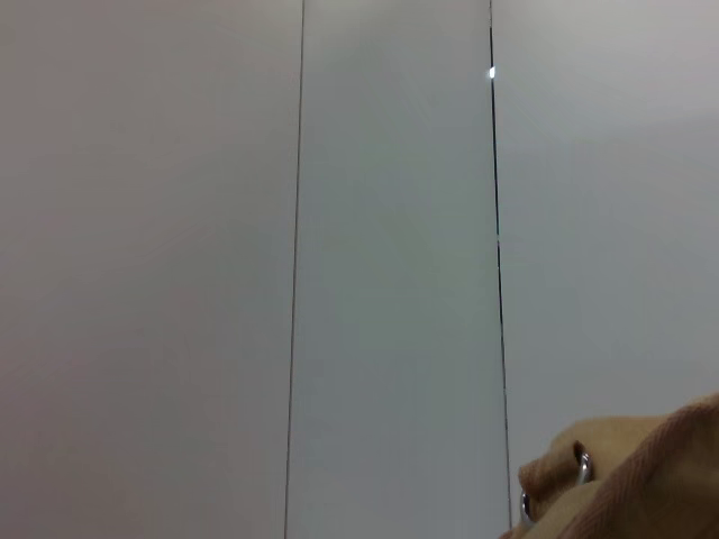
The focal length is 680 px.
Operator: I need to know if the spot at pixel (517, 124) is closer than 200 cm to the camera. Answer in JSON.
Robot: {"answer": true}
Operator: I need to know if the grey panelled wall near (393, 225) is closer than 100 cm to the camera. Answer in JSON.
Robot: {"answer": true}
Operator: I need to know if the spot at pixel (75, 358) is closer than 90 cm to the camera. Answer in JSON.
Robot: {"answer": true}
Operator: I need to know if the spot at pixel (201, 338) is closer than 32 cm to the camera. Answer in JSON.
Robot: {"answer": false}
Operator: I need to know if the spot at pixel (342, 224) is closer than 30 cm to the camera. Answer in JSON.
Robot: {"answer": false}
